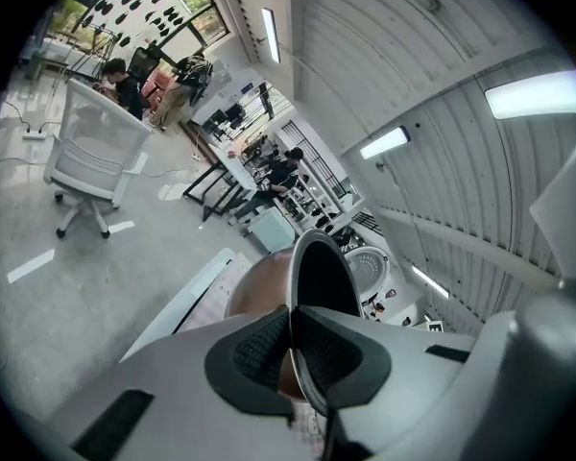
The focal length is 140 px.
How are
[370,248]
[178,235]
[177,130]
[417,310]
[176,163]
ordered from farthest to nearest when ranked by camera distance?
[417,310], [177,130], [176,163], [178,235], [370,248]

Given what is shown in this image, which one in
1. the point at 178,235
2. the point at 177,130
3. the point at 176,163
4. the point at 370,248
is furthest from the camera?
the point at 177,130

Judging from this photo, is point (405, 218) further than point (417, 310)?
No

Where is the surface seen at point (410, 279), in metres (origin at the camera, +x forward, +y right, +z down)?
(3.601, 3.808, 1.487)

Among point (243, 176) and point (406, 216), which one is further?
point (406, 216)

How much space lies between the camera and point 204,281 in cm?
37.6

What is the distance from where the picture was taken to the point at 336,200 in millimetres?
3698

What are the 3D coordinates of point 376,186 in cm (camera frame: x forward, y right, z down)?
(323.0, 220.3, -110.2)

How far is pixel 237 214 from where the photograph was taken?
2354 millimetres

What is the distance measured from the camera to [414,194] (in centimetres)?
214.7

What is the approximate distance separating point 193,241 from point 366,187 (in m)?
4.11

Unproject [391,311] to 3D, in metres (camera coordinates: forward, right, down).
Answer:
(3.520, 3.146, 2.459)

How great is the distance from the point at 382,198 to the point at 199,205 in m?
3.97

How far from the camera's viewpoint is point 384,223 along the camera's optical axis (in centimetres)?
380.4

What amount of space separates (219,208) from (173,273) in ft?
4.34

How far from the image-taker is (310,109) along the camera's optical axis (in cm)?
305.2

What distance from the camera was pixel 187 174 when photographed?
2007 millimetres

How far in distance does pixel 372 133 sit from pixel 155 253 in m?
3.20

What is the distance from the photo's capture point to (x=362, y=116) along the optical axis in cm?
188.4

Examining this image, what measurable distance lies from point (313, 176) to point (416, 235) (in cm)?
289.5

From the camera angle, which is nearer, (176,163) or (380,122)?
(380,122)

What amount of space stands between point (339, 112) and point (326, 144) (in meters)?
1.12

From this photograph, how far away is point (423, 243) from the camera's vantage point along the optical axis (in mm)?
2509
